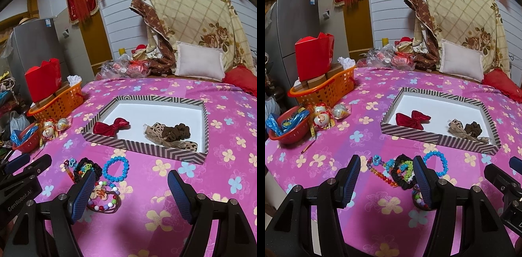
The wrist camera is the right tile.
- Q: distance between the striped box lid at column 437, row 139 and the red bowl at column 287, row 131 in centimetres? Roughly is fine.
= 39
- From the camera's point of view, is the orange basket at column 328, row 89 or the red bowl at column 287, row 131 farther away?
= orange basket
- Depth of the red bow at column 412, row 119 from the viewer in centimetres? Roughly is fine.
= 32
